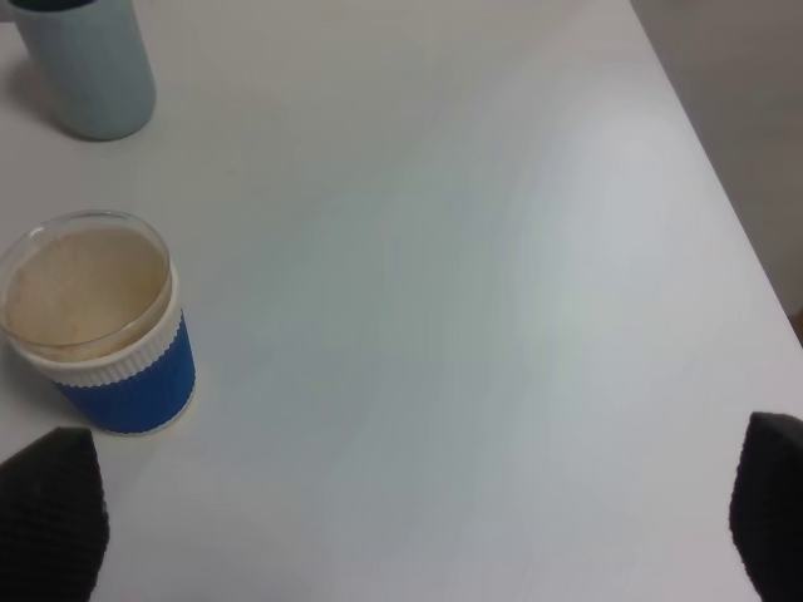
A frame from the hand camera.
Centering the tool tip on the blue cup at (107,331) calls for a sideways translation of 11.8 centimeters left.
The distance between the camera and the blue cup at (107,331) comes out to 31.5 centimeters.
